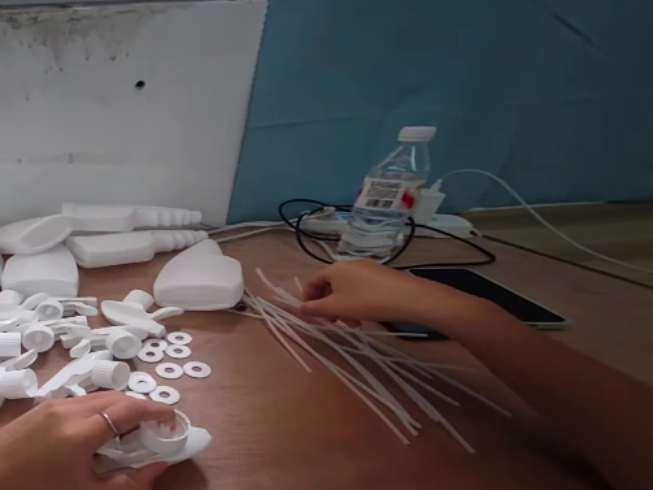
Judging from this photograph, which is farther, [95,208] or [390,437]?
[95,208]

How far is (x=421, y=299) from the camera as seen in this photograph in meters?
0.375

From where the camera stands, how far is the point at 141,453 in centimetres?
23.6

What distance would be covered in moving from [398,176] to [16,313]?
0.500 meters

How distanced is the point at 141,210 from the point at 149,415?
1.496 feet

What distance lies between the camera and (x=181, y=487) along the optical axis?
24.8 centimetres

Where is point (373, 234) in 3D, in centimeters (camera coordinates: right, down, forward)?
(5.3, -1.6, 66.1)

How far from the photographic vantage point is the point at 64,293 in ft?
1.363

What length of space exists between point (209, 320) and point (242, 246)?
26.9 centimetres

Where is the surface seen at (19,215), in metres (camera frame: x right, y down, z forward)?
(-0.453, -0.085, 0.574)

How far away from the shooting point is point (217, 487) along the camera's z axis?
0.259 m

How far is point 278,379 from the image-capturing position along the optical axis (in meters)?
0.388

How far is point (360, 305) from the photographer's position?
1.250 feet

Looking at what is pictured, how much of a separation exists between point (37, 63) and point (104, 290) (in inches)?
16.67

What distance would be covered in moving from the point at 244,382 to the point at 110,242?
300 millimetres

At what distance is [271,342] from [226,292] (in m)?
0.080

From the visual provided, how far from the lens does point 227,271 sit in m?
0.496

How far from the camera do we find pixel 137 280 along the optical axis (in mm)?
535

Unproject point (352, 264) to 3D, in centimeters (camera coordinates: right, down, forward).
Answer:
(2.1, 2.1, 42.0)
